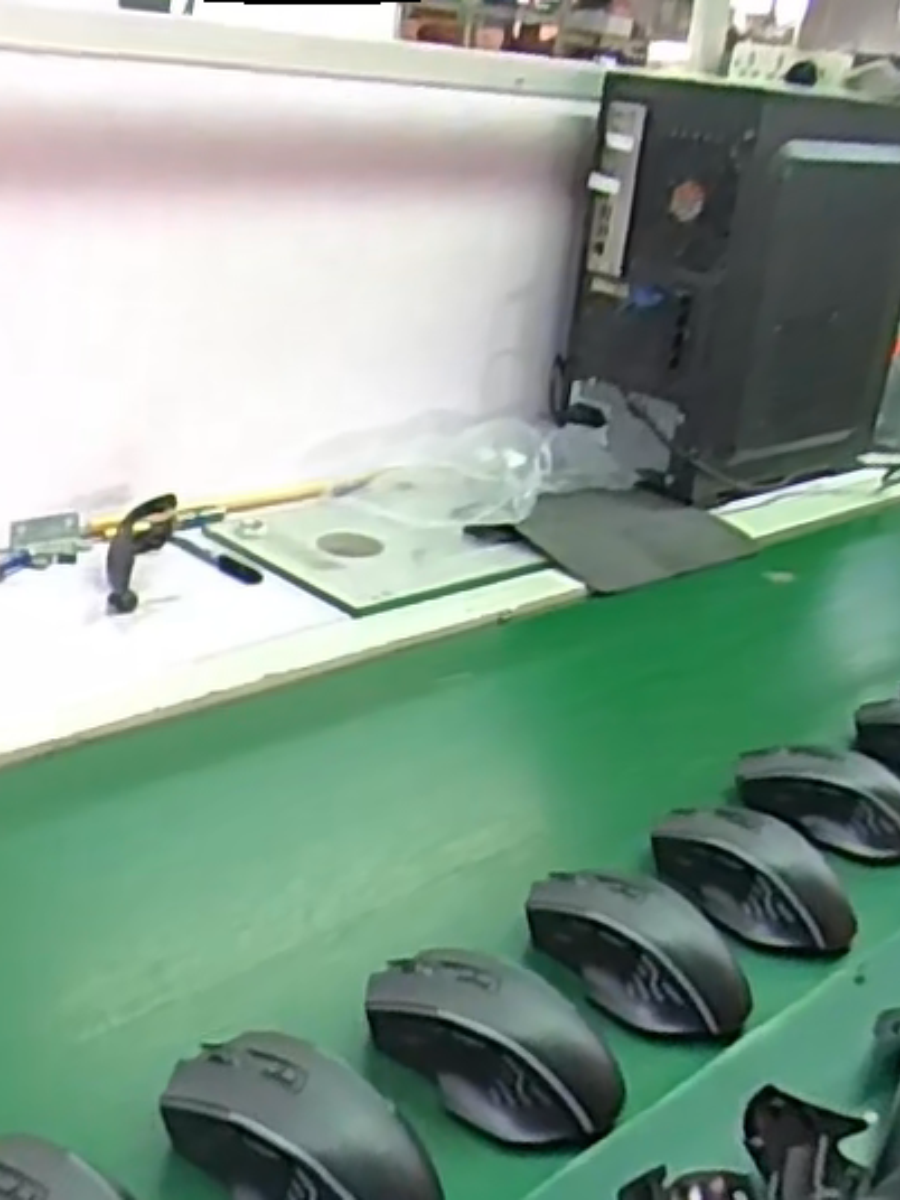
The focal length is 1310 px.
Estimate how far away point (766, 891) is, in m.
0.689
